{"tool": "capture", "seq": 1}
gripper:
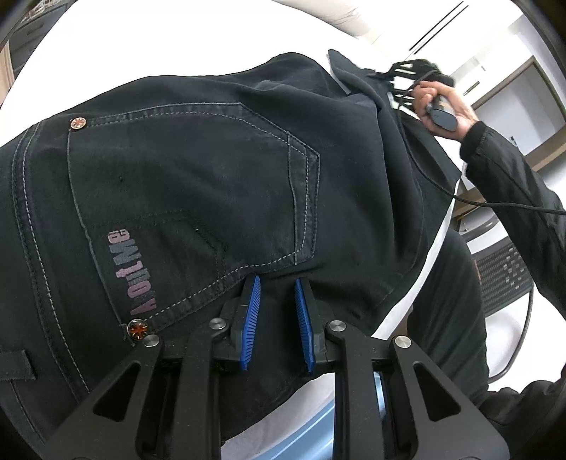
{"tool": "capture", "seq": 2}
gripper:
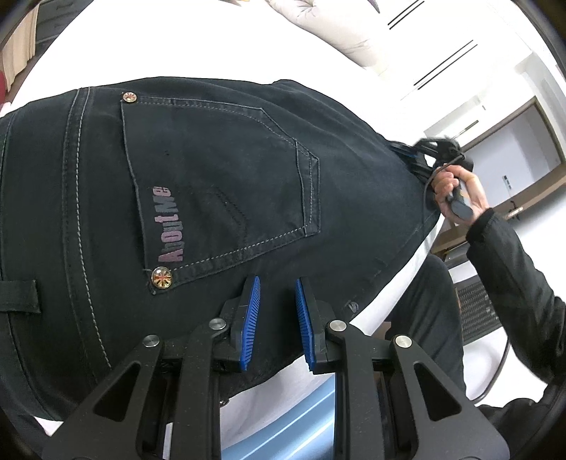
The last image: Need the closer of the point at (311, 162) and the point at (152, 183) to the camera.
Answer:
The point at (152, 183).
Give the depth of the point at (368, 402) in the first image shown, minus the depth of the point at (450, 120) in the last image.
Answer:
-62.6 inches.
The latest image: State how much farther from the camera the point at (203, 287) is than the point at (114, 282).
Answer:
Roughly 1.0 inches.
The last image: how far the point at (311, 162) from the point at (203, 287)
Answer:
Roughly 5.3 inches.
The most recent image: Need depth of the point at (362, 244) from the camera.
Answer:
Roughly 7.0 inches.
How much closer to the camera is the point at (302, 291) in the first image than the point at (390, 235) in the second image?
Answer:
3.7 inches.
